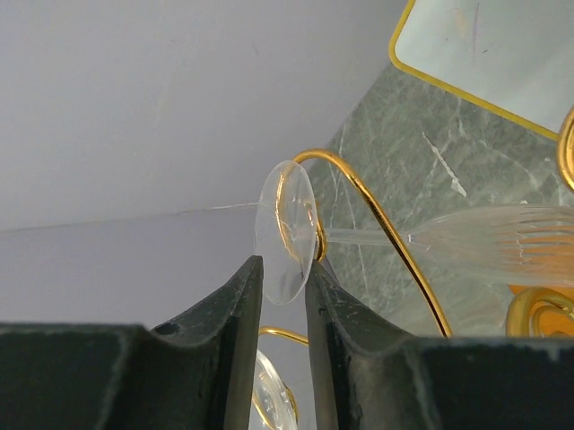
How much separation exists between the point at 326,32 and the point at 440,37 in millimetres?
155

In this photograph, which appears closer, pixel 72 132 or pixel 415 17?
pixel 415 17

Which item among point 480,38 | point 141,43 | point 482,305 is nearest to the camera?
point 480,38

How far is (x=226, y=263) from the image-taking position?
59.8cm

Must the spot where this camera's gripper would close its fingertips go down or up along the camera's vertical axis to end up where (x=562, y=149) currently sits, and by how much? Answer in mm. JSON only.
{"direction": "up", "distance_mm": 35}

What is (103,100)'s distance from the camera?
0.384m

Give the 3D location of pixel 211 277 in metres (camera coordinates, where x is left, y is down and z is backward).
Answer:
(0.122, 0.098, -0.572)

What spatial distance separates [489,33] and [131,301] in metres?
0.522

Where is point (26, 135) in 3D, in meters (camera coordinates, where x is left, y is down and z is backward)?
(0.283, -0.089, -0.379)

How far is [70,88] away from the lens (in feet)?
1.171

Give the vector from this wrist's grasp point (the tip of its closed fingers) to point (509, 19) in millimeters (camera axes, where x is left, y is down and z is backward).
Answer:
(-186, -185, -141)

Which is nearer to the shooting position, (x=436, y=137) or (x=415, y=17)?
(x=415, y=17)

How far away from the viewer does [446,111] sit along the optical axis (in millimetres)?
442

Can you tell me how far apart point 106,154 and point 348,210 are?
14.87 inches

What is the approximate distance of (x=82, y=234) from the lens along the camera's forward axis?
0.520 metres

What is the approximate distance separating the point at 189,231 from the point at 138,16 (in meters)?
0.350

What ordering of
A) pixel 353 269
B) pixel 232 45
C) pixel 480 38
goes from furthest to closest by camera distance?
pixel 353 269 → pixel 232 45 → pixel 480 38

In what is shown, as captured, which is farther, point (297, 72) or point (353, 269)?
point (353, 269)

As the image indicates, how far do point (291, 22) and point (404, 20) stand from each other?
0.134m

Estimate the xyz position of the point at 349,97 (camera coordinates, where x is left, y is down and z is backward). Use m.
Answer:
(-0.098, -0.186, -0.542)

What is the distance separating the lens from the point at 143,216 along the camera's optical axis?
581 mm

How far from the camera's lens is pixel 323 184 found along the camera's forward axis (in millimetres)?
650

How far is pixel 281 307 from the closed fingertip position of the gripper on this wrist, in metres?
0.466

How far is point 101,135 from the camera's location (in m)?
0.420

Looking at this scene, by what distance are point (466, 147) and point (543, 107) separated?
118 mm

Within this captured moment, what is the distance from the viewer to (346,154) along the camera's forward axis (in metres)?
0.592

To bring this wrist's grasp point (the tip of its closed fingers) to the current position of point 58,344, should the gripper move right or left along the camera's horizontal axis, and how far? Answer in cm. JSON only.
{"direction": "left", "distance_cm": 2.3}
